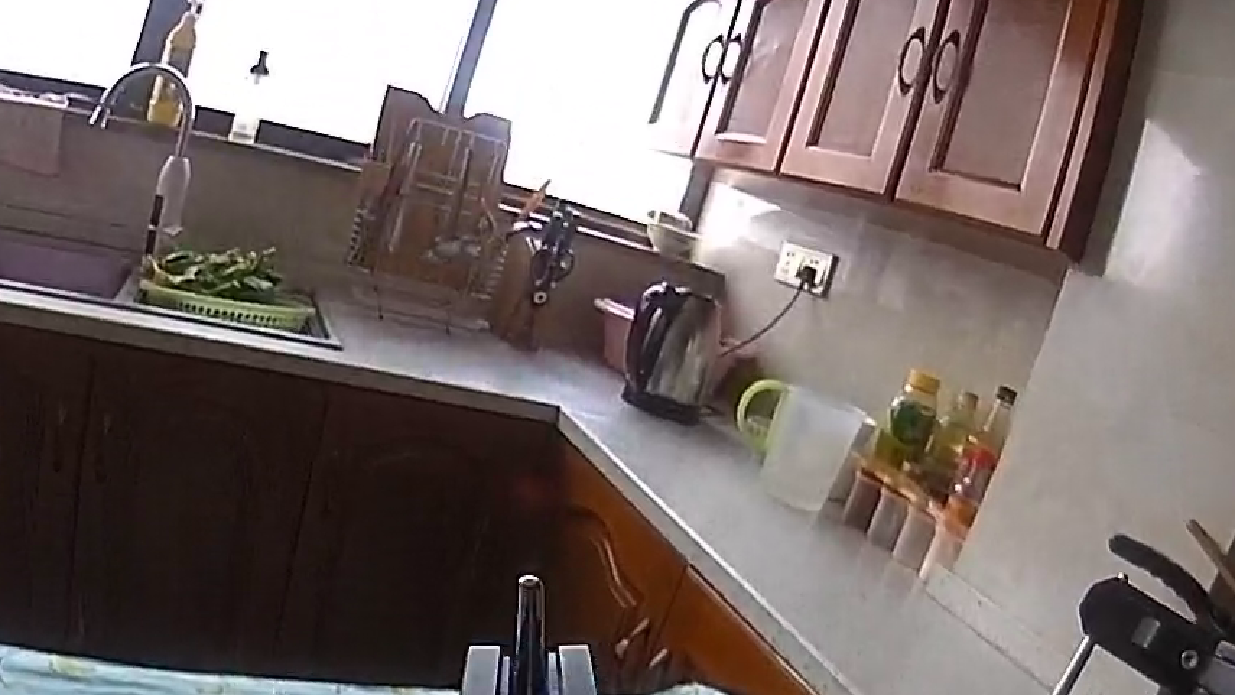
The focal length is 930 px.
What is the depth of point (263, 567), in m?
1.226
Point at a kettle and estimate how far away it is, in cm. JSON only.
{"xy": [679, 322], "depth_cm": 154.3}
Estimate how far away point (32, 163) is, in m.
1.535
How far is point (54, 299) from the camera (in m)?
1.115
